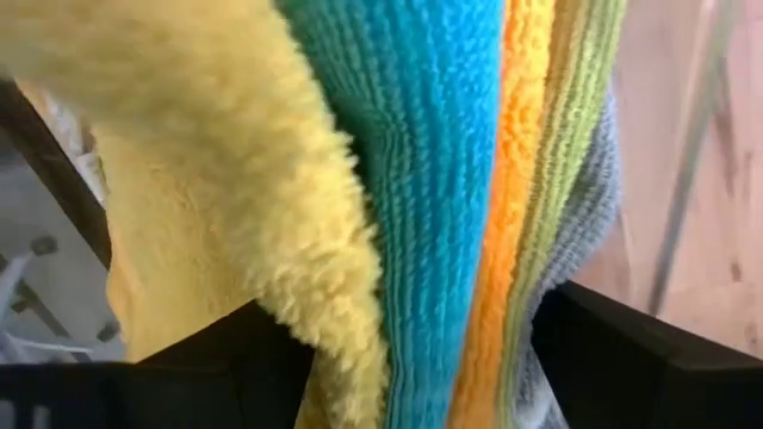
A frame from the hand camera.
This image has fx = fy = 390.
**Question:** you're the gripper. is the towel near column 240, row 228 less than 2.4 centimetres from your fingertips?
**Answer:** No

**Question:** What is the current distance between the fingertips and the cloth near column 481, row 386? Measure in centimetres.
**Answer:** 3.4

